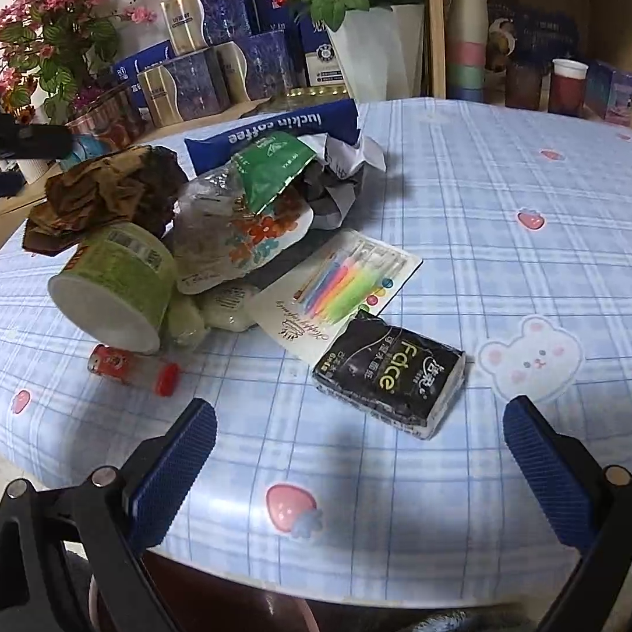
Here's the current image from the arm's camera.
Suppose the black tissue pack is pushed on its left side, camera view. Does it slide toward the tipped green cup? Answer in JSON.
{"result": "no"}
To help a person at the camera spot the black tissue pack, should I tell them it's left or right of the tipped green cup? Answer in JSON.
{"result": "right"}
